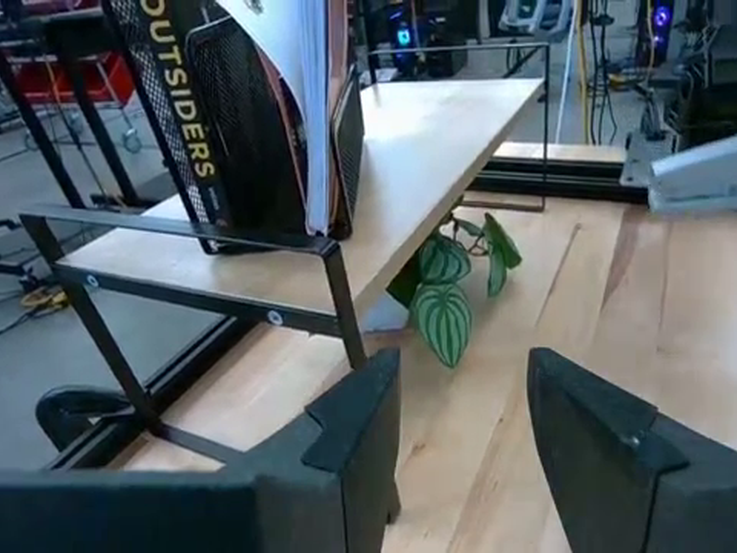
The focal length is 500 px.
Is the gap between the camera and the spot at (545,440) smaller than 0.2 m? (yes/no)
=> Yes
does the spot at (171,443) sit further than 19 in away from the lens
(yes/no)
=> No
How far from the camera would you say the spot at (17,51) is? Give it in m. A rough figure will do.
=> 2.22
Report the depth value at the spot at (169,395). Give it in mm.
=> 399
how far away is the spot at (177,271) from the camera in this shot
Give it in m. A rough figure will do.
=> 0.27
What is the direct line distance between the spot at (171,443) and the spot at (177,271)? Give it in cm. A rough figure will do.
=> 17
